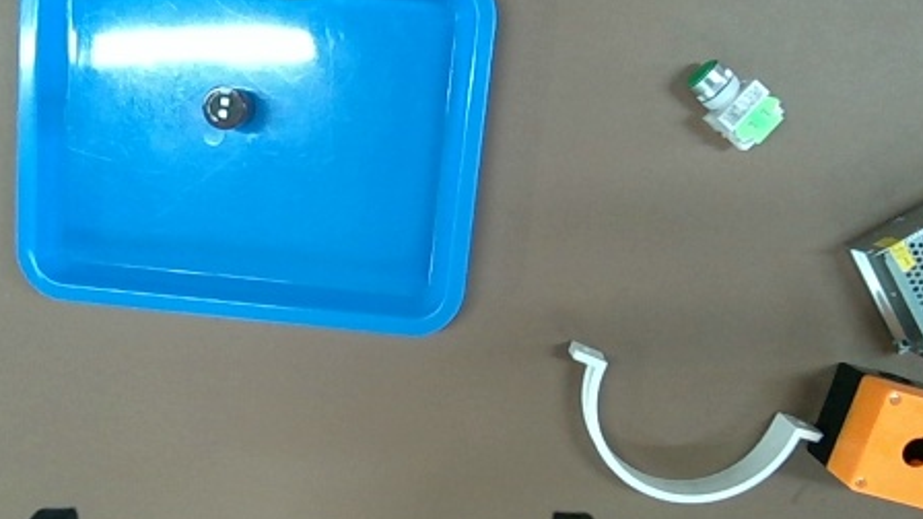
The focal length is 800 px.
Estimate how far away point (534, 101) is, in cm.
58.1
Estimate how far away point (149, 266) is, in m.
0.62
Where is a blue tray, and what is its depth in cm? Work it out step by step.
Pixel: (324, 211)
Edge pixels: (18, 113), (480, 152)
Size in pixels = sqrt((480 - 18)^2 + (152 - 113)^2) = 464 px
Real size: about 33.4 cm
Distance = focal length * real size / size in pixels = 800 * 33.4 / 464 = 57.6 cm
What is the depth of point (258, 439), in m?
0.64
